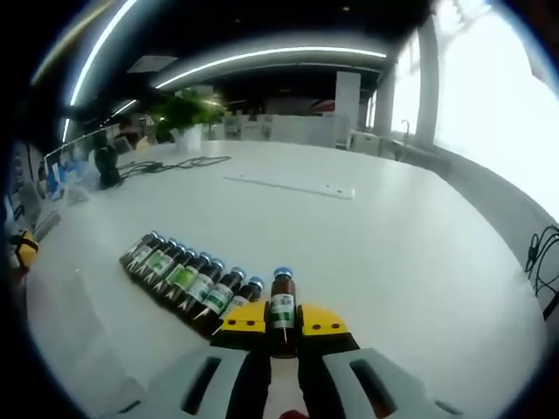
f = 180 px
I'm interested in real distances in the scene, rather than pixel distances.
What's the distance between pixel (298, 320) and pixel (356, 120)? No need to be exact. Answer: 535cm.
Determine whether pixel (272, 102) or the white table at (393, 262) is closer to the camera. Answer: The white table at (393, 262).
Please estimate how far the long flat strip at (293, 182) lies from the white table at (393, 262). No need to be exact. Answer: 28cm.
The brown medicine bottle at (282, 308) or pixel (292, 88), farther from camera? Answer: Pixel (292, 88).
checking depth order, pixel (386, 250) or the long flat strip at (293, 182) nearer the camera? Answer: Pixel (386, 250).
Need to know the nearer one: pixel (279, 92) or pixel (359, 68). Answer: Pixel (359, 68).
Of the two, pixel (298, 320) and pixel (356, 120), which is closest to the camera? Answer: Pixel (298, 320).
